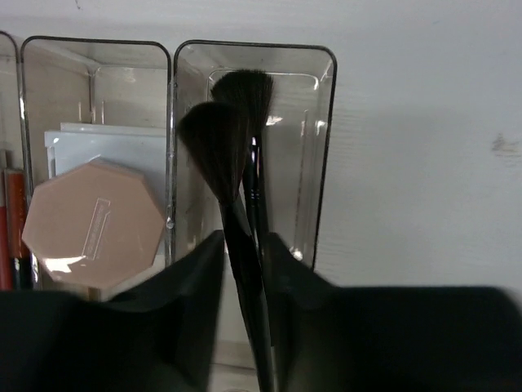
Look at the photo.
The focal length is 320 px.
> Trimming the image from the bottom edge upward, which of the pink compact at (94, 229) or the black-handled brush at (218, 147) stays visible longer?
The black-handled brush
> If the hand sits mid-frame, which side of it, right or left, has less room to spare because of the pink compact at (94, 229)?
Left
> Is the pink compact at (94, 229) most distant from the right or left edge of the photo?
Right
